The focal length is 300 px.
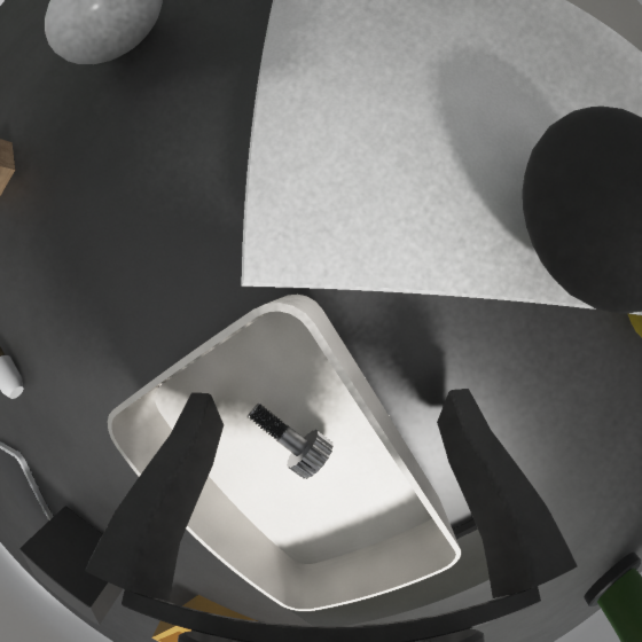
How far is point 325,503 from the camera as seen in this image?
4.88 inches

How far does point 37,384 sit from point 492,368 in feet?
0.866

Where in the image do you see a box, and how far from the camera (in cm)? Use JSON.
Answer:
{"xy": [416, 141], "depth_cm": 5.4}

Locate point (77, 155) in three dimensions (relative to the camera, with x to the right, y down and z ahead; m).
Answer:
(-0.135, -0.092, 0.108)

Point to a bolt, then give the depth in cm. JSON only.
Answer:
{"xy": [302, 448], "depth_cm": 10.5}

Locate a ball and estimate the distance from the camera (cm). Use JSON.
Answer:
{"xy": [589, 206], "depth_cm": 2.8}

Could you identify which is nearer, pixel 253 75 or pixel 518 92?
pixel 518 92

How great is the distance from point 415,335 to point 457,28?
10.8 centimetres

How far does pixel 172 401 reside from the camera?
0.394 feet

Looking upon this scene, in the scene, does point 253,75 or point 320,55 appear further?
point 253,75

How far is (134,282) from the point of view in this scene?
0.381 ft

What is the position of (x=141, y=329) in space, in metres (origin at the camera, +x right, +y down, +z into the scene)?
(-0.082, 0.004, 0.119)

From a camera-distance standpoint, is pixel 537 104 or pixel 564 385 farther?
pixel 564 385

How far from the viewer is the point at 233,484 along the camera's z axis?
12.5cm

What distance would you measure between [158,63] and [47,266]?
0.128 m

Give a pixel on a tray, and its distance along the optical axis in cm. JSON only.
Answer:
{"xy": [252, 487], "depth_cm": 12.5}

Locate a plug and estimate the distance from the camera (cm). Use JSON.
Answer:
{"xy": [9, 377], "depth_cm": 11.8}

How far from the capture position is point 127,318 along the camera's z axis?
119 millimetres

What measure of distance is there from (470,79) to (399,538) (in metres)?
0.187

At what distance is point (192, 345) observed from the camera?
0.119 m

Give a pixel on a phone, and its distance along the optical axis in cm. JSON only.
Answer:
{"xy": [29, 484], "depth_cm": 14.2}

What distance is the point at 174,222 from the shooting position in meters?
0.111

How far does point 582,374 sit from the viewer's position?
0.110 m
